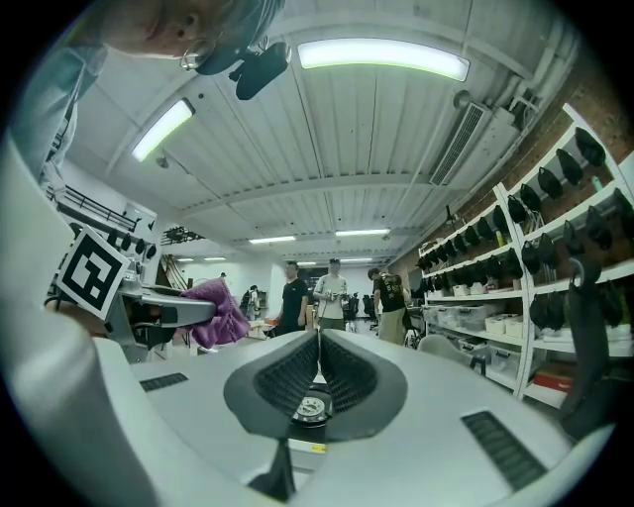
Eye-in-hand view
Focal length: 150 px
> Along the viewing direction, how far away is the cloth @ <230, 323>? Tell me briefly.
0.18 meters, roughly.
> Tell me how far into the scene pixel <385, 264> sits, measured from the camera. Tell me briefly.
I'd estimate 5.40 meters.
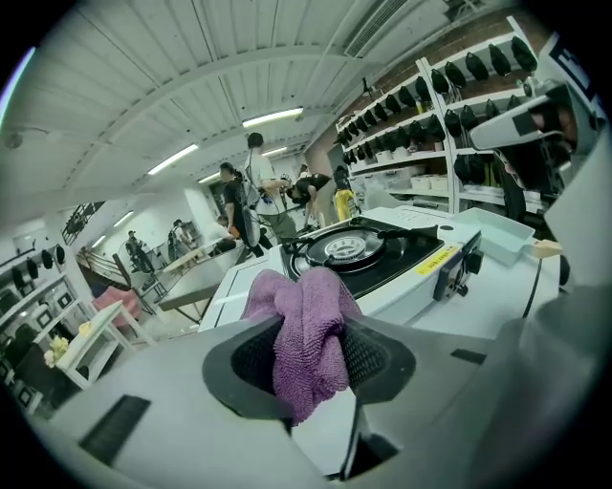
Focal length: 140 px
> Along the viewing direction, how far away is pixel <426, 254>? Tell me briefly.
0.15 meters, roughly.
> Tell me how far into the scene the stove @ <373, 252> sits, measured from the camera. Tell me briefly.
I'd estimate 0.19 meters.
